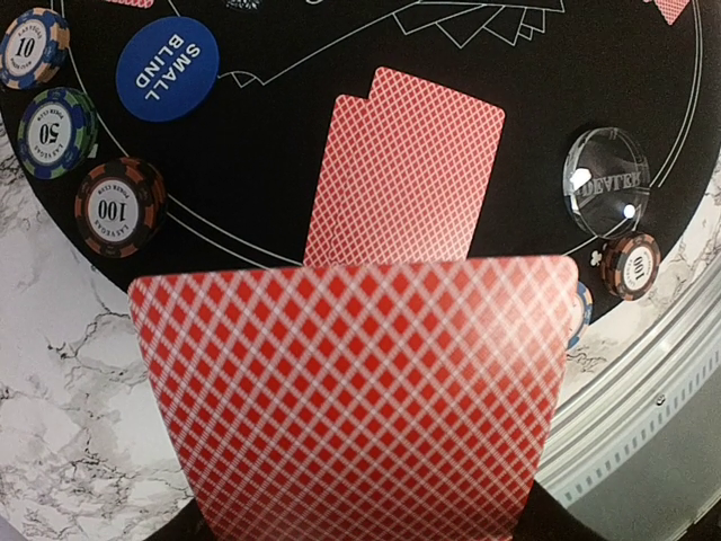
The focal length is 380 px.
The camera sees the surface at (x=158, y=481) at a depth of 19.5 cm.
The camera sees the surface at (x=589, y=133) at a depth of 16.3 cm.
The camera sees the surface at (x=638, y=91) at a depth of 16.3 cm.
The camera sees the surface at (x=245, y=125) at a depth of 14.6 cm.
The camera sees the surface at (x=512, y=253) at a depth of 17.9 cm.
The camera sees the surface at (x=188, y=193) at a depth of 15.0 cm.
